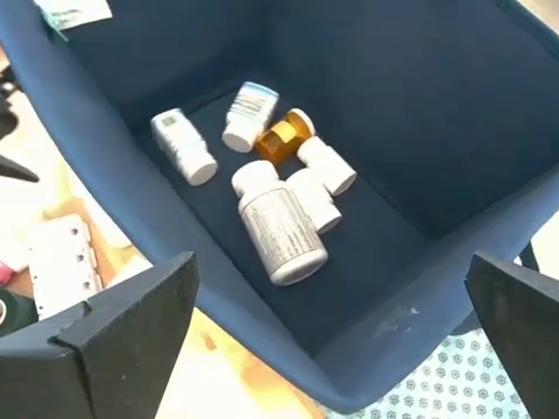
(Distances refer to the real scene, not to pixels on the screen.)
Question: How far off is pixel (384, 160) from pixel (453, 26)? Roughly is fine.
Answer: Roughly 17 cm.

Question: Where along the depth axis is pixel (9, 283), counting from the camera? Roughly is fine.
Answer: Roughly 41 cm.

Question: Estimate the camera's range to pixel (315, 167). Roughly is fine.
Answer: Roughly 44 cm.

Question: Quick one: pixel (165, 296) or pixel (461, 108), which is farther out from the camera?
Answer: Pixel (461, 108).

